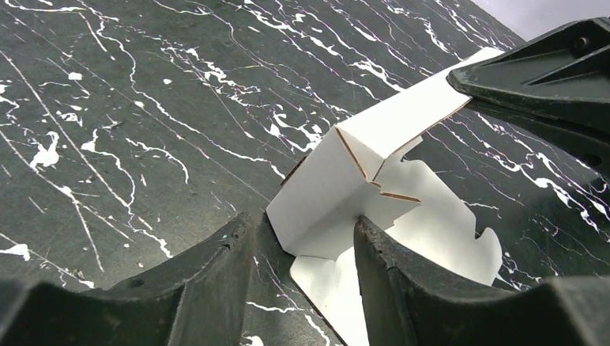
How far away from the viewer does the spot at pixel (175, 306) sit?
0.060 meters.
Judging by depth only, is the spot at pixel (427, 16) nearer to the viewer than the spot at pixel (337, 40)? Yes or no?
No
I need to know which of the spot at pixel (329, 70) and the spot at pixel (596, 179) is farther from the camera.
My answer is the spot at pixel (596, 179).
From the viewpoint of this shot, is the spot at pixel (566, 239) under 0.18 meters away? Yes or no?
No
Camera-to-spot at pixel (211, 264) range?
About 0.090 meters from the camera.
Using depth, how far is the spot at pixel (427, 16) from the spot at pixel (175, 306)?
Somewhere around 0.506 meters.
Estimate the true distance between the spot at pixel (337, 40) and the spot at pixel (596, 179).
0.352 meters
